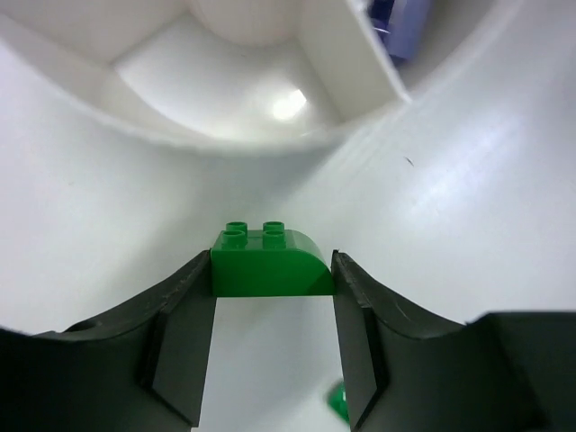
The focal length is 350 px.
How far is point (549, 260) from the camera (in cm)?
19.5
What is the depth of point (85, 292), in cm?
18.7
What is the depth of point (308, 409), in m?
0.205
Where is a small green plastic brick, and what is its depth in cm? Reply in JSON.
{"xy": [271, 261], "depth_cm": 13.1}
